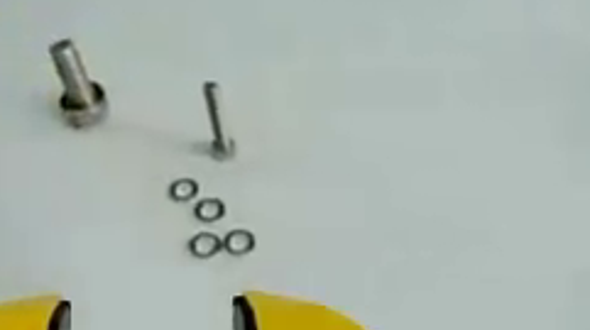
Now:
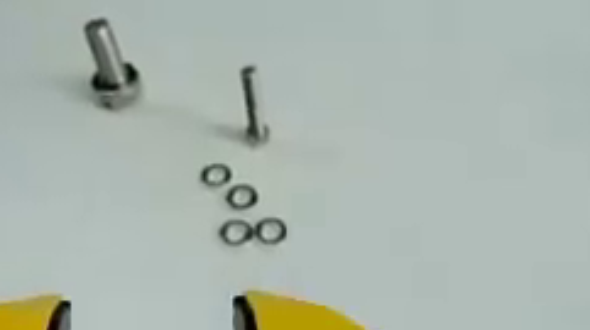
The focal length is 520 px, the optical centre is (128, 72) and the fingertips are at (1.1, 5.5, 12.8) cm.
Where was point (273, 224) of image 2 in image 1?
[241, 235]
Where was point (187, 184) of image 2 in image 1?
[155, 199]
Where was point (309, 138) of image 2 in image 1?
[274, 147]
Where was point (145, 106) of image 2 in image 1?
[112, 124]
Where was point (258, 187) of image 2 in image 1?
[225, 199]
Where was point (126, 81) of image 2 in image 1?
[93, 100]
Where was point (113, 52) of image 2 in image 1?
[79, 72]
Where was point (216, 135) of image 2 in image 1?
[182, 150]
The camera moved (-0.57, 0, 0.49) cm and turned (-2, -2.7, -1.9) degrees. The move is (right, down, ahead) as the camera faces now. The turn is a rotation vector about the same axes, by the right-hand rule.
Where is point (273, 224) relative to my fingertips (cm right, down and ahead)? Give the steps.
Same point in image 1: (241, 235)
Lens distortion: too large to triangulate
Depth by eye ≈ 27.9 cm
Right of the camera ≈ 8.2 cm
Down from the camera ≈ 8.7 cm
From the fingertips = (right, down, depth) - fingertips = (8.2, 8.7, 27.9) - (1.1, 5.5, 12.8) = (7.1, 3.2, 15.1) cm
If I closed now, would that point be between the fingertips? no
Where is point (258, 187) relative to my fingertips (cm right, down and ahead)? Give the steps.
Same point in image 1: (225, 199)
Lens distortion: too large to triangulate
Depth by eye ≈ 30.1 cm
Right of the camera ≈ 7.8 cm
Down from the camera ≈ 6.9 cm
From the fingertips = (right, down, depth) - fingertips = (7.8, 6.9, 30.1) - (1.1, 5.5, 12.8) = (6.7, 1.4, 17.3) cm
If I closed now, would that point be between the fingertips? no
